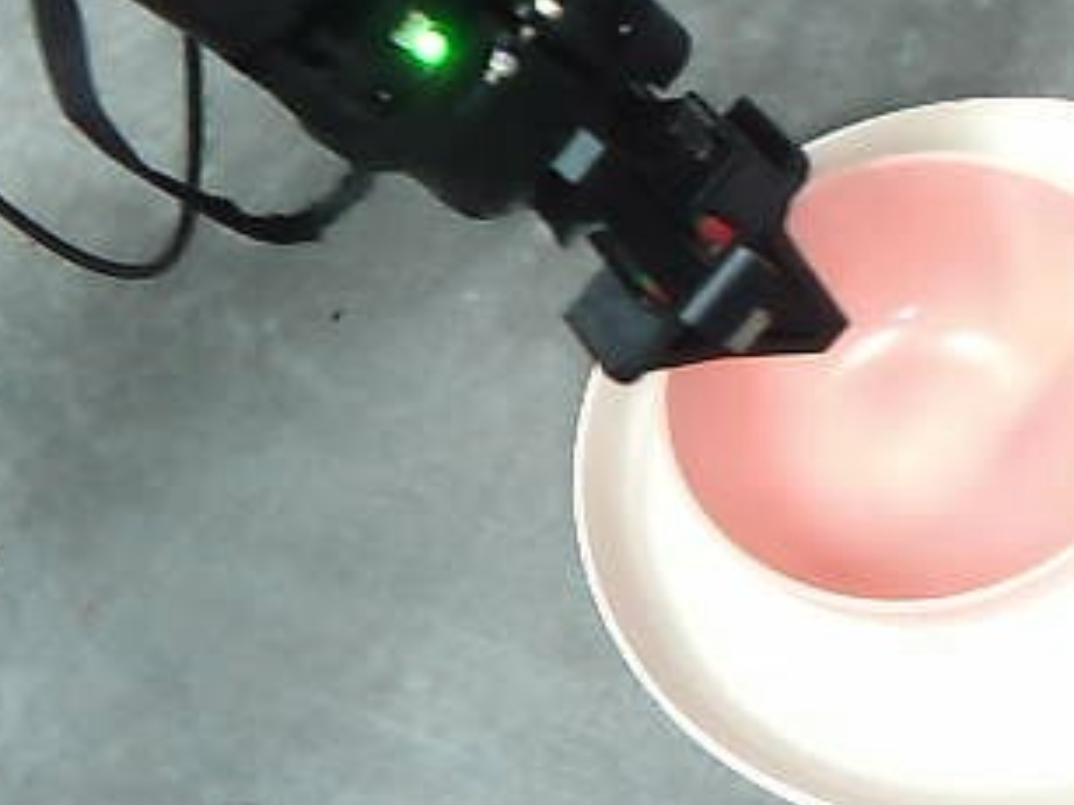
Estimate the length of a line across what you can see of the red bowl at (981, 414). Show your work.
True size: about 11.3 cm
Edge pixels: (795, 578), (1069, 197)
Apparent size = sqrt((1069 - 795)^2 + (578 - 197)^2) = 469 px
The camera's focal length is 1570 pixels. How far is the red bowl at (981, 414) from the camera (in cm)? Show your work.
Distance from the camera = focal length * true size / apparent size = 1570 * 11.3 / 469 = 37.8 cm
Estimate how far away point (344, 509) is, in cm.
44.5
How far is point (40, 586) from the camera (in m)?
0.46
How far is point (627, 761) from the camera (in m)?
0.40
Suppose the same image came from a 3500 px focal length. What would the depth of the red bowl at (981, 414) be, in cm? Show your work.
Distance from the camera = focal length * true size / apparent size = 3500 * 11.3 / 469 = 84.3 cm
